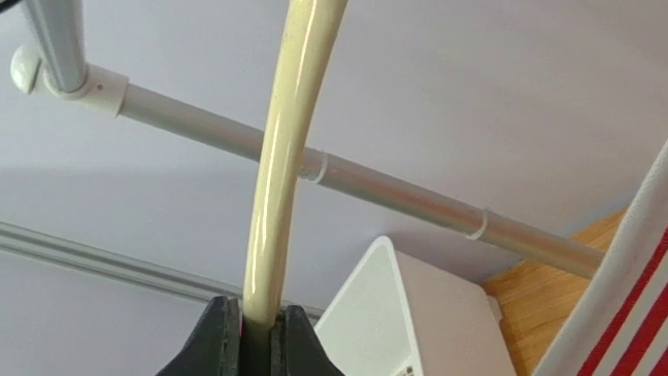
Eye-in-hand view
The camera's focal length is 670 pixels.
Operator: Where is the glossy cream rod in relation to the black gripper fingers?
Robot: The cream rod is held between the black gripper fingers.
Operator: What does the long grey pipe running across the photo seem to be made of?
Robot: The grey pipe seems to be made of metal.
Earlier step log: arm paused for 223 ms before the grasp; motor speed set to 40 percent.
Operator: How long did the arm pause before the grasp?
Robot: 223 ms
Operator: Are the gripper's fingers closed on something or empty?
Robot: The fingers are closed on something.
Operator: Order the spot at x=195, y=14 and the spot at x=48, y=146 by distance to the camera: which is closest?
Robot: spot at x=195, y=14
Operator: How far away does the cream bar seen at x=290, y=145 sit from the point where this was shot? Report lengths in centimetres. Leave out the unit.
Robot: 11.4
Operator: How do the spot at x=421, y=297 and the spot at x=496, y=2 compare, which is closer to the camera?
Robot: spot at x=496, y=2
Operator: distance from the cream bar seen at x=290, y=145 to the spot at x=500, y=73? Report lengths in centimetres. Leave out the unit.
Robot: 50.9
